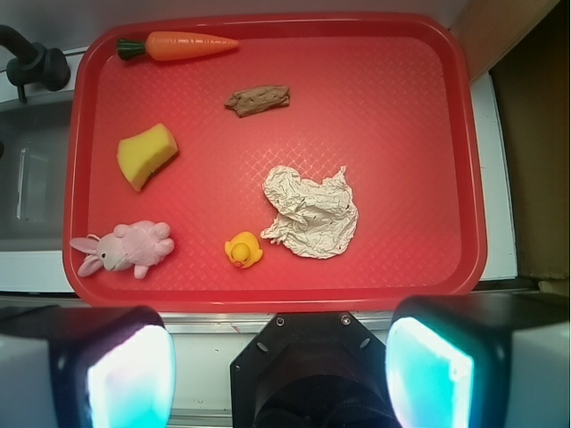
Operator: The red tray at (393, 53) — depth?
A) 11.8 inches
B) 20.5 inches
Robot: A
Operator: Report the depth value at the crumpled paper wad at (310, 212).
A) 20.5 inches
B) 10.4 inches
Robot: B
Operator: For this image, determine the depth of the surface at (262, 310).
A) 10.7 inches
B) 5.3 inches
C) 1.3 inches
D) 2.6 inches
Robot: A
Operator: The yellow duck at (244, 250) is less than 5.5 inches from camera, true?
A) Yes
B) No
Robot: B
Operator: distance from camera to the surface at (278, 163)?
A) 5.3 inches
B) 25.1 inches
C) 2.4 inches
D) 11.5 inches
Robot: D
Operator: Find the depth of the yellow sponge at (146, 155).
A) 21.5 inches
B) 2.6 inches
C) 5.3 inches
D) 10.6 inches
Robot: D
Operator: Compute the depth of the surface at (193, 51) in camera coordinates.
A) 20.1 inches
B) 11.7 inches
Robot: B
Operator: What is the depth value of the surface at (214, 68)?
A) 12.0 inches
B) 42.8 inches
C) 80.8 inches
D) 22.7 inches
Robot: A
